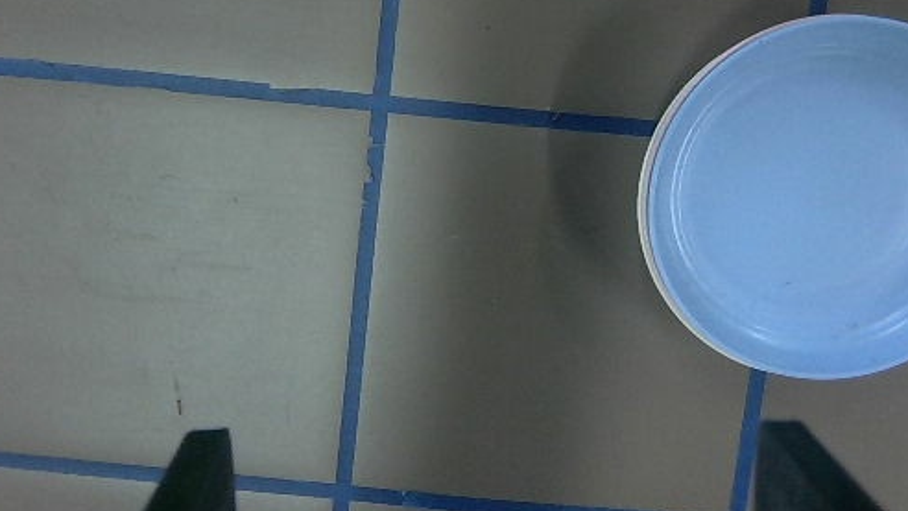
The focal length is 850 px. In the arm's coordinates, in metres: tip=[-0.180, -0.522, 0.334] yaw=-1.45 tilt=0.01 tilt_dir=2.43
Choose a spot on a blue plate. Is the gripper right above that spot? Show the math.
Blue plate: at (825, 181)
Where the gripper would land: (448, 170)
Offset right in the picture ≈ 0.220 m
Offset up in the picture ≈ -0.008 m
Picture right, in the arm's axes = (cos(yaw), sin(yaw)) = (cos(-1.45), sin(-1.45)) = (0.121, -0.993)
Picture up, in the arm's axes = (-sin(yaw), cos(yaw)) = (0.993, 0.121)
Move = offset right × picture right + offset up × picture up = 0.220 × (0.121, -0.993) + (-0.008) × (0.993, 0.121) = (0.019, -0.219) m
New position = tip + move = (-0.180, -0.522) + (0.019, -0.219) = (-0.161, -0.741) m
Distance to move = √(0.019² + (-0.219)²) = 0.220 m
Lined up (within 0.02 m)? 0.220 ≥ 0.02, so no
